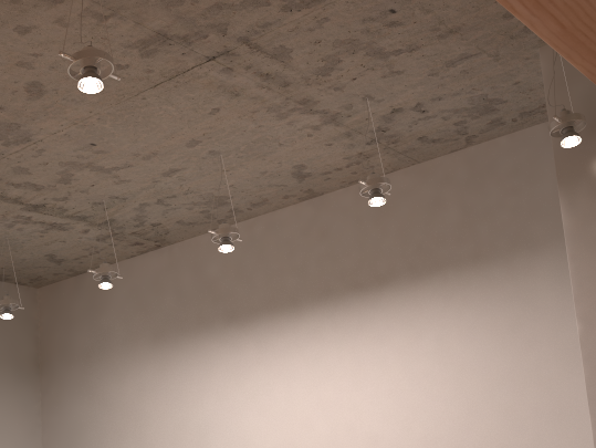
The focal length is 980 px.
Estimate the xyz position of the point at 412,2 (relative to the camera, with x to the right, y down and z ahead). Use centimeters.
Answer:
(40, -76, 351)

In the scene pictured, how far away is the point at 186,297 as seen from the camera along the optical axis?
5.79m

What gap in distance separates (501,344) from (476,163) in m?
0.90

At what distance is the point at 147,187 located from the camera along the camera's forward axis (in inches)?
197

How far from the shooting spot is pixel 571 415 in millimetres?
4238

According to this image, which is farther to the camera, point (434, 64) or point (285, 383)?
point (285, 383)

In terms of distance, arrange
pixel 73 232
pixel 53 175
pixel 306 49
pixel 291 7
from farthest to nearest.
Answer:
1. pixel 73 232
2. pixel 53 175
3. pixel 306 49
4. pixel 291 7

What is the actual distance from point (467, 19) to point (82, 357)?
3650 millimetres

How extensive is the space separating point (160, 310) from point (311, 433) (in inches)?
53.9

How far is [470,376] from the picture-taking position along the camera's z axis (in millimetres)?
4565

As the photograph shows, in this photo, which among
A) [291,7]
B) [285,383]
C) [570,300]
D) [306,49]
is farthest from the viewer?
[285,383]

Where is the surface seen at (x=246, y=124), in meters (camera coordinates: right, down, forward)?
(-0.23, -0.43, 4.36)

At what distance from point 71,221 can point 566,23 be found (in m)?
3.53

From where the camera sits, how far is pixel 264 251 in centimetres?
549

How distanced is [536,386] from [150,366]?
2.47 meters

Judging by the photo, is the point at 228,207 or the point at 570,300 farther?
the point at 228,207

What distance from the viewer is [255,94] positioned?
13.4ft

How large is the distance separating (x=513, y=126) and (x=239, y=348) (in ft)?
6.35

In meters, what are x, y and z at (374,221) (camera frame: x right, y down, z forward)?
(0.39, -0.01, 5.08)

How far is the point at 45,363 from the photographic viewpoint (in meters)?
6.46

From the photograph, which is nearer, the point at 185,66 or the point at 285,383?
the point at 185,66

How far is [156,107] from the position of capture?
413 cm

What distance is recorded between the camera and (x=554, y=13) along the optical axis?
242 centimetres
